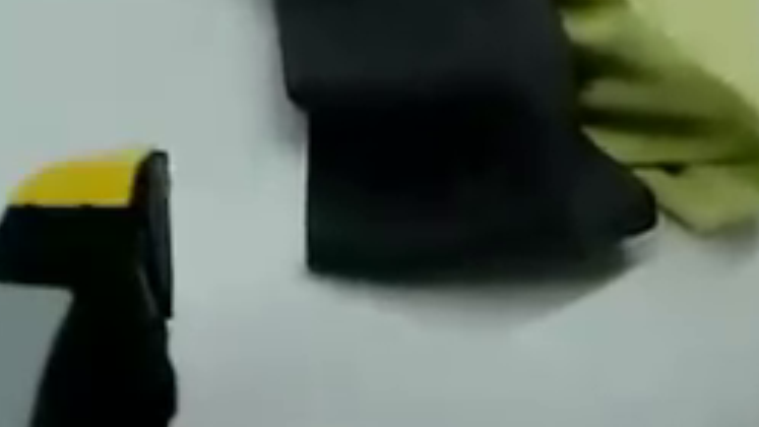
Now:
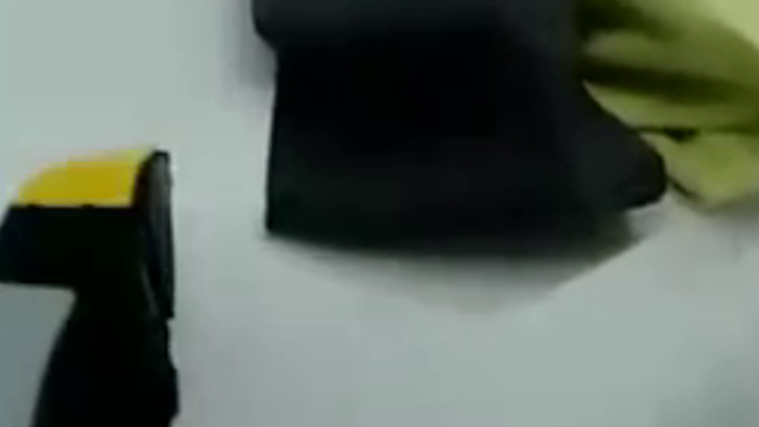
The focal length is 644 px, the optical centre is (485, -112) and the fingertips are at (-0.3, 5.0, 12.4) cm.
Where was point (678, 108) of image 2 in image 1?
[669, 145]
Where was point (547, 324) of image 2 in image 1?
[552, 346]
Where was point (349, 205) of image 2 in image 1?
[373, 245]
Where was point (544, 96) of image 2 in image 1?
[543, 141]
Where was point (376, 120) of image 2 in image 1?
[394, 169]
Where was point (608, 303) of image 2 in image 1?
[608, 325]
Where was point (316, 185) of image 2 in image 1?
[344, 228]
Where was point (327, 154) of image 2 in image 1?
[351, 199]
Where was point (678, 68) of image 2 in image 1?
[667, 109]
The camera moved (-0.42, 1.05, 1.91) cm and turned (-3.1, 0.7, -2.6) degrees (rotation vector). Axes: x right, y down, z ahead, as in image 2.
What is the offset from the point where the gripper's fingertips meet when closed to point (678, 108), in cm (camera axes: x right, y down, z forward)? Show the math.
Same point in image 1: (669, 145)
Lens distortion: large, but it mostly cancels out here
With the camera's turn undone = (669, 145) rotated by (3.1, -0.7, 2.6) degrees = (646, 112)
Disparity in x = 646 − 678 = -32 px
Pixels from centre = 646 − 485 = 161 px
Depth = (focal length × move right − pixels from centre × move ahead) / disparity = (644 × (-0.42) − 161 × 1.91) / (-32) = (-270.48 − 307.51) / (-32) = -577.99 / (-32) = 18.1 cm
Right of the camera ≈ 5.8 cm
Down from the camera ≈ 6.7 cm
Offset = (right, down, depth) − fingertips = (5.8, 6.7, 18.1) − (-0.3, 5.0, 12.4) = (6.1, 1.7, 5.7) cm
Would closing now pinch that exact spot? no
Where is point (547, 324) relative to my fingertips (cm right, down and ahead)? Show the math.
Same point in image 1: (552, 346)
Lens distortion: too large to triangulate
Depth by eye ≈ 13.3 cm
Right of the camera ≈ 1.5 cm
Down from the camera ≈ 10.9 cm
Offset = (right, down, depth) − fingertips = (1.5, 10.9, 13.3) − (-0.3, 5.0, 12.4) = (1.8, 5.9, 0.9) cm
Would closing now pinch that exact spot? no
